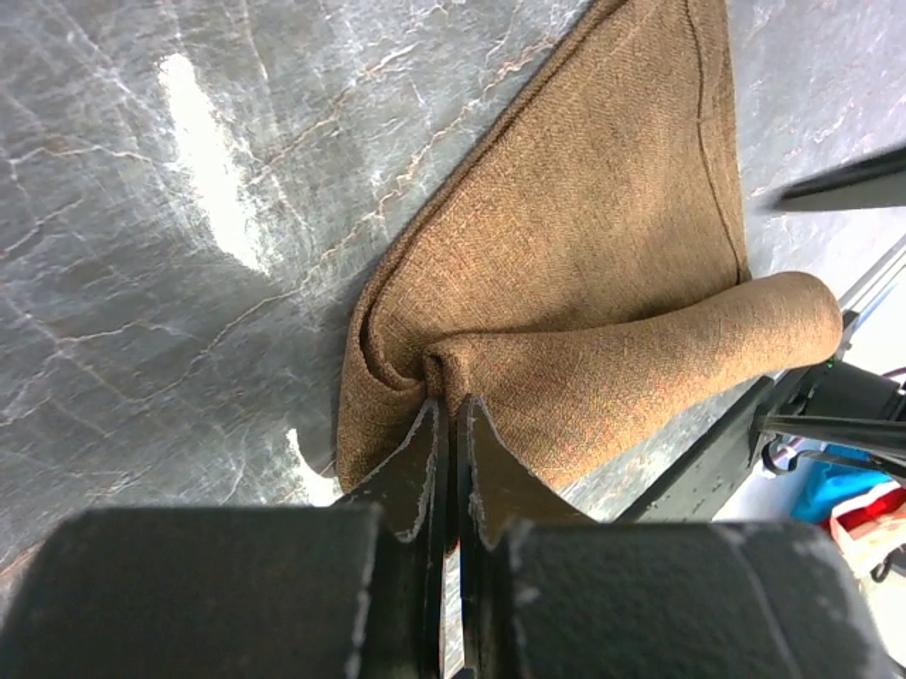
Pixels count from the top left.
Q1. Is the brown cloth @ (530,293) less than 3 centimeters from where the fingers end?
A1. No.

